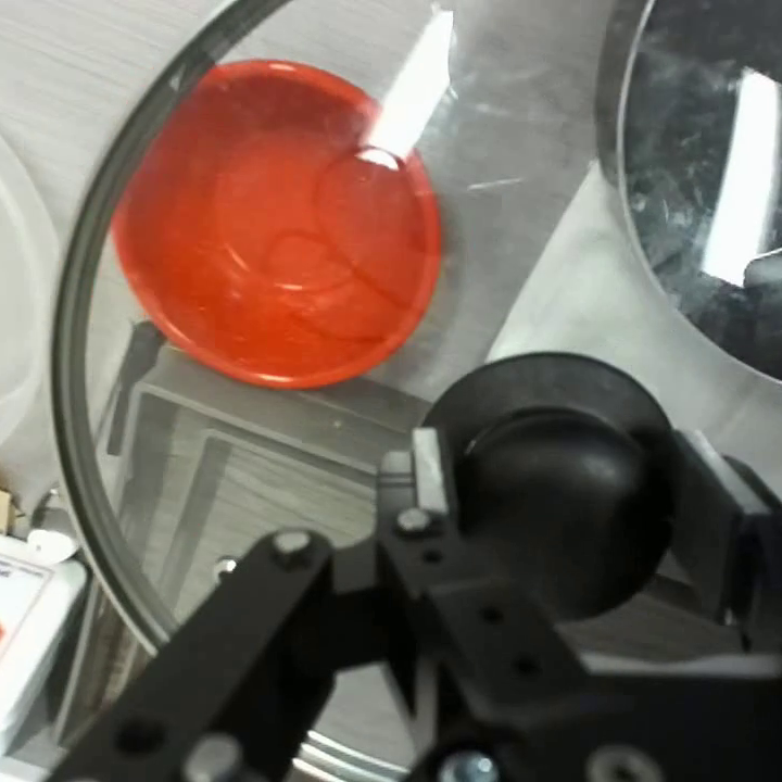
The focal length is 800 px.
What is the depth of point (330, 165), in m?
0.414
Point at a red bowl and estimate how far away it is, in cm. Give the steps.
Pixel: (278, 221)
Opposite edges: (202, 361), (372, 101)
Span in the image = sqrt((372 - 202)**2 + (361 - 101)**2) = 311 px
True span ~ 15.7 cm
Distance from the camera = focal length * true span / span in the image = 800 * 15.7 / 311 = 40.4 cm
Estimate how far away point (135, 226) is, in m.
0.398
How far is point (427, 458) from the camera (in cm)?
15.1
